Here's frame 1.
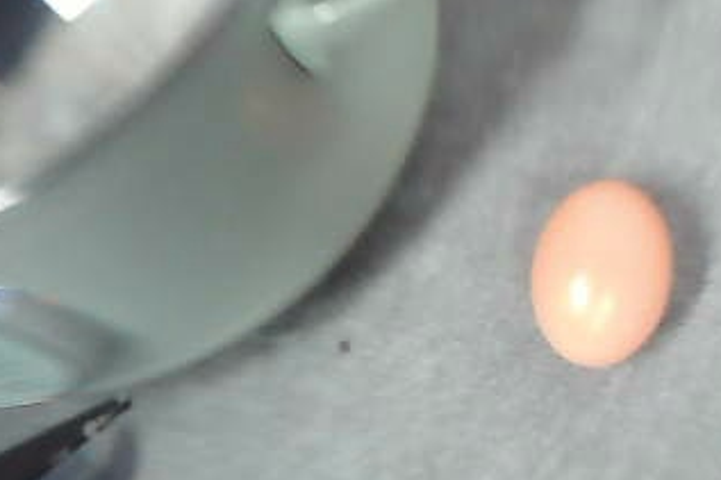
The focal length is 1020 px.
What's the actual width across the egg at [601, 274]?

4 centimetres

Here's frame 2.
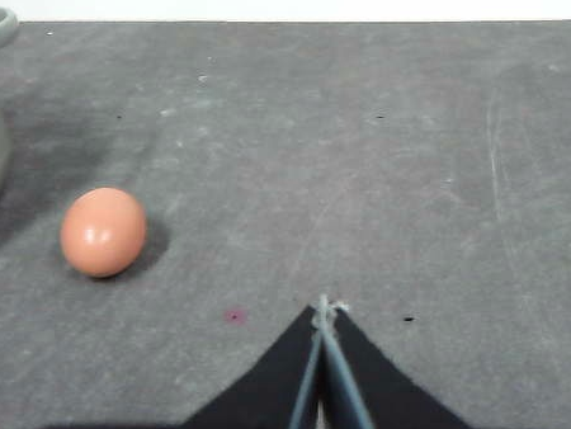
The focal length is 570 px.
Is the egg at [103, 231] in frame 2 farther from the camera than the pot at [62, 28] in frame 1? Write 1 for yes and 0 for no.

0

